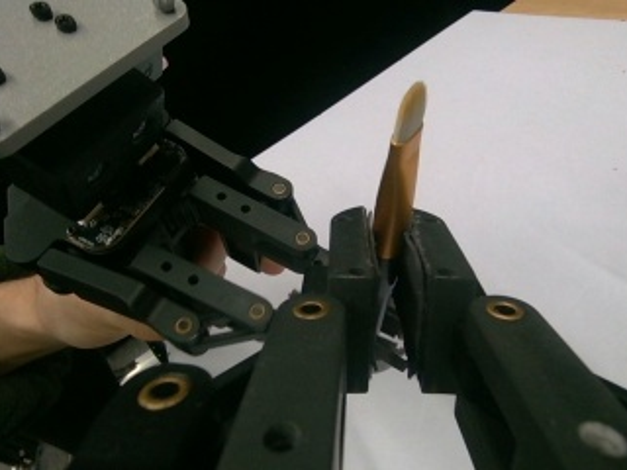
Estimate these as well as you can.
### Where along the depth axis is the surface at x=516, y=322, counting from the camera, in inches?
Roughly 3 inches from the viewpoint.

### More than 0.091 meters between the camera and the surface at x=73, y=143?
yes

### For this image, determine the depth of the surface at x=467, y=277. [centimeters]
Maybe 8 centimeters.

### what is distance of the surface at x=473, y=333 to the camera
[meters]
Depth: 0.07 meters.

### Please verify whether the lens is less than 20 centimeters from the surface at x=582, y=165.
no

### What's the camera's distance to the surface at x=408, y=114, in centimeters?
That's 9 centimeters.

